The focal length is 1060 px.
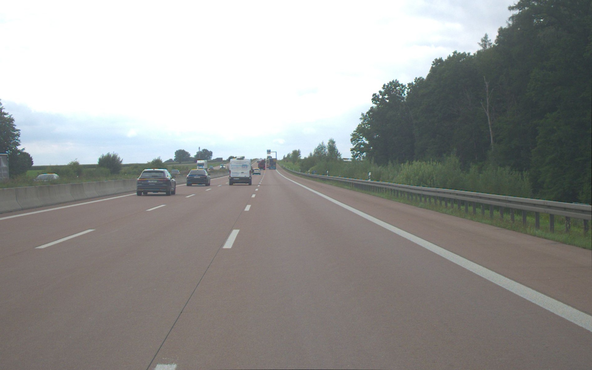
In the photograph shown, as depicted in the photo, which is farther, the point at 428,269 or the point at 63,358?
the point at 428,269

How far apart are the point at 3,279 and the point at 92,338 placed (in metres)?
5.29

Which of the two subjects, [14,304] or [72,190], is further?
[72,190]

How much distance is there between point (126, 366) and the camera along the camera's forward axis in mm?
8109

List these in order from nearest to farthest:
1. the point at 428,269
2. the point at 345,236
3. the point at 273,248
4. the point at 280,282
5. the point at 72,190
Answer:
the point at 280,282
the point at 428,269
the point at 273,248
the point at 345,236
the point at 72,190

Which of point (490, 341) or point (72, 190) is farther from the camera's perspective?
point (72, 190)

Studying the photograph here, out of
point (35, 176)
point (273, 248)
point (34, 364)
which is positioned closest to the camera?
point (34, 364)

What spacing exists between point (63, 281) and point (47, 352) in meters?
5.52

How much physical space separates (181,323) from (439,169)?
6395 cm

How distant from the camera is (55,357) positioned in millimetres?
8485

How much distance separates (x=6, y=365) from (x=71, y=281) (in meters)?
6.05

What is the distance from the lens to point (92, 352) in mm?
8727

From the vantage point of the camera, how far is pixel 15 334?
9640 millimetres

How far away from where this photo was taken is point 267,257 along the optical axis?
58.8ft

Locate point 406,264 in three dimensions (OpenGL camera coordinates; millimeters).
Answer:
(1790, -1304, -16747)

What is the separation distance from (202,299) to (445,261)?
6.27 m

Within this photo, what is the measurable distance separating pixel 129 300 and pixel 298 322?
2563 millimetres

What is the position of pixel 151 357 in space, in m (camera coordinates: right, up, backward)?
(-1.14, -1.40, -8.45)

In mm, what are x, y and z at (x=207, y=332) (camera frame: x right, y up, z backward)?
(-798, -1391, -9753)

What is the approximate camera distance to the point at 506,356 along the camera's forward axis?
8558 millimetres

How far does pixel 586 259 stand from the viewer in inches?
698

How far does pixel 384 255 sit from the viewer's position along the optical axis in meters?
18.3

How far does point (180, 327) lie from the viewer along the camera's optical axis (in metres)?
10.1
